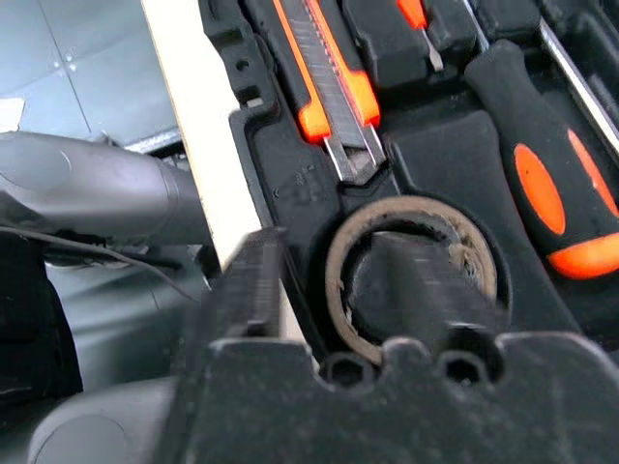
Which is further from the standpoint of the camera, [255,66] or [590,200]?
[255,66]

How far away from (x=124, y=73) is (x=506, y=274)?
49.85 inches

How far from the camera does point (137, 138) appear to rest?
1048 mm

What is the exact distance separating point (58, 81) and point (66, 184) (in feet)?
3.484

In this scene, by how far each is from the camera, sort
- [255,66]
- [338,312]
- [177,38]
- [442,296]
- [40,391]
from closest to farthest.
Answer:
1. [442,296]
2. [338,312]
3. [255,66]
4. [177,38]
5. [40,391]

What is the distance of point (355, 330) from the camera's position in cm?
11.6

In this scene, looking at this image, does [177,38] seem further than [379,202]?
Yes

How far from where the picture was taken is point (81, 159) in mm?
336

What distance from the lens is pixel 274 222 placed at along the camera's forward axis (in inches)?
4.77

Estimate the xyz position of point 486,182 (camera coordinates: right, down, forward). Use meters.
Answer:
(0.057, -0.015, 0.123)

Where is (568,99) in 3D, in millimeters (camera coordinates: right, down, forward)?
(94, -47, 139)

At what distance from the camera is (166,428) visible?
0.174ft

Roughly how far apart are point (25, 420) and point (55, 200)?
165 mm

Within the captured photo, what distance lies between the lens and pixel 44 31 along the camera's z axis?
1.216 metres

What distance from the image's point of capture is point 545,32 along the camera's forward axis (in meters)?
0.142

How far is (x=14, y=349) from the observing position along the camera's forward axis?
249mm

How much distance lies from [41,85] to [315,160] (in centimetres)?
135.0

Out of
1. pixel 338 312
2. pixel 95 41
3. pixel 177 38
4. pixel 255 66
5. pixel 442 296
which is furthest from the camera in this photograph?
pixel 95 41

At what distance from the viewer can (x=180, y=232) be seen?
451 mm

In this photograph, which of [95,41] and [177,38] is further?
[95,41]

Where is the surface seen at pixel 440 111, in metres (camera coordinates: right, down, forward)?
(0.051, -0.045, 0.149)

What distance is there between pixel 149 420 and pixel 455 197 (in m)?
0.248
